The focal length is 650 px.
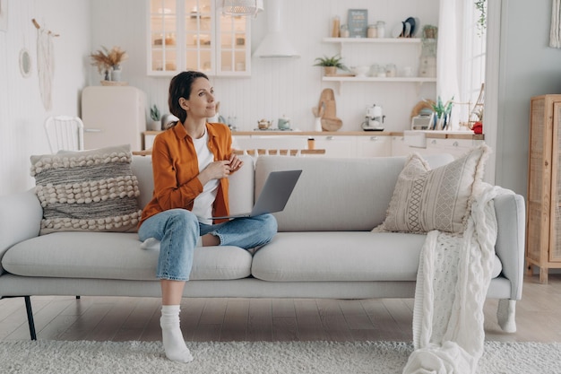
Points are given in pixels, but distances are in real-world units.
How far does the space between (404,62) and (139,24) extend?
3.04m

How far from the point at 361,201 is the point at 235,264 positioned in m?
0.86

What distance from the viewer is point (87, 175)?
3.08m

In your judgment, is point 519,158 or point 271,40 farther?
point 271,40

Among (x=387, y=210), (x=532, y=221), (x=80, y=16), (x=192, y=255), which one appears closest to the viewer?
(x=192, y=255)

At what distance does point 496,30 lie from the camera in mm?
4129

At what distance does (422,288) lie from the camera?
2.50 metres

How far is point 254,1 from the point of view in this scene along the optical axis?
5297 millimetres

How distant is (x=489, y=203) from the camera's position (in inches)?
104

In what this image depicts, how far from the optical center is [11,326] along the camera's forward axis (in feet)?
9.57

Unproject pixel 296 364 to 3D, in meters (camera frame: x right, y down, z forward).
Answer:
(0.06, 0.66, 2.40)

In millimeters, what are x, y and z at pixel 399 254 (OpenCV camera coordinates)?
(473, 268, 2572)

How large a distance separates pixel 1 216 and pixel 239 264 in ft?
3.35

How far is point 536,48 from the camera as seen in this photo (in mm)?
4070

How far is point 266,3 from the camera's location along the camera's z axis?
7223mm

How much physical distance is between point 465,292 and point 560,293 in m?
1.46

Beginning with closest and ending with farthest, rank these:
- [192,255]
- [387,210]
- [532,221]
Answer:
[192,255] → [387,210] → [532,221]

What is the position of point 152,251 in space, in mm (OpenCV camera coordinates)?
(-509, 257, 2572)

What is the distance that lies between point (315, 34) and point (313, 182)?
4.56 m

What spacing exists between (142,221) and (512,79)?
256 centimetres

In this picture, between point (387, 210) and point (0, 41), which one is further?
point (0, 41)

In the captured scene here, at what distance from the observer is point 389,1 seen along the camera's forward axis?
24.1 ft
